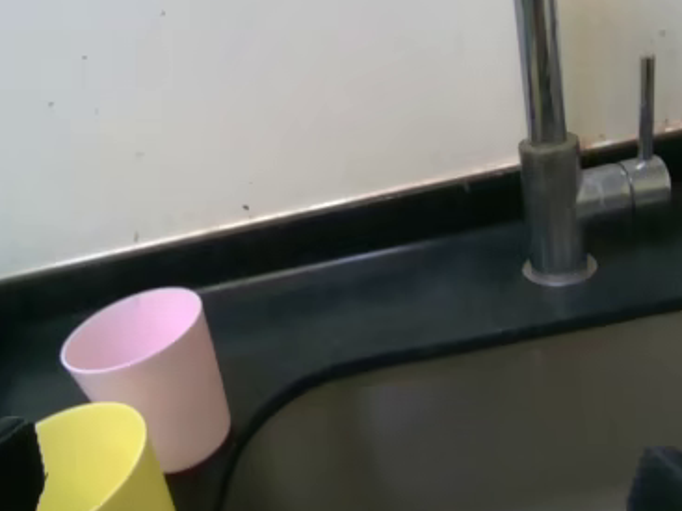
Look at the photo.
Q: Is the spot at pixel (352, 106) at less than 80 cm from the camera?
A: Yes
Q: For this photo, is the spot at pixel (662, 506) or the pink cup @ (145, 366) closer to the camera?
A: That would be the spot at pixel (662, 506).
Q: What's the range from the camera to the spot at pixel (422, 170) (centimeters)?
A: 51.0 cm.
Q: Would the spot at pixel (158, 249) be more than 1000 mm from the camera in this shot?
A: No
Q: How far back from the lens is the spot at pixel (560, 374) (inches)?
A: I'd say 14.8 in.
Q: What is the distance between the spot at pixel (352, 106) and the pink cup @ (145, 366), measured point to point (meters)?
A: Best guess: 0.272 m.
